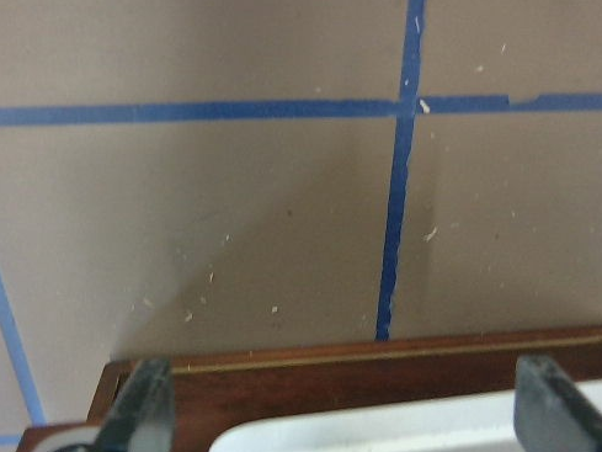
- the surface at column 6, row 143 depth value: 29.9cm
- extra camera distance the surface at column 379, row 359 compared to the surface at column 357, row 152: 5.6cm
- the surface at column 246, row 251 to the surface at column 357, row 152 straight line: 8.8cm
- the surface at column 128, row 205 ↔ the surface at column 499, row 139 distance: 20.7cm
